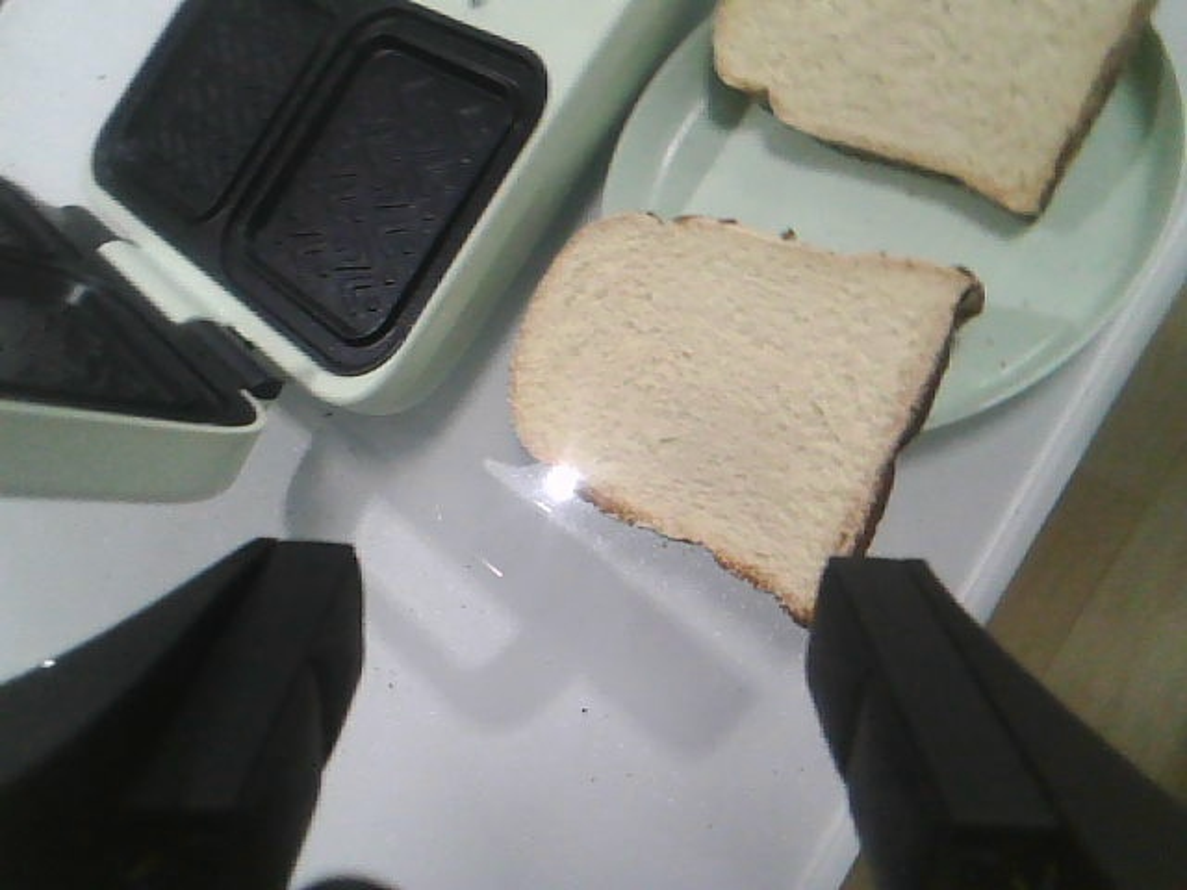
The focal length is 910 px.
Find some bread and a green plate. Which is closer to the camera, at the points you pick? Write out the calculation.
Bread: pixel (727, 379), depth ≈ 28.4 cm
Green plate: pixel (701, 149), depth ≈ 35.0 cm
Comparison: 28.4 < 35.0
Closer: bread
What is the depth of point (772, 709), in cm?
28.9
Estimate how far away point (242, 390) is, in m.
0.318
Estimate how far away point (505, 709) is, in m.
0.332
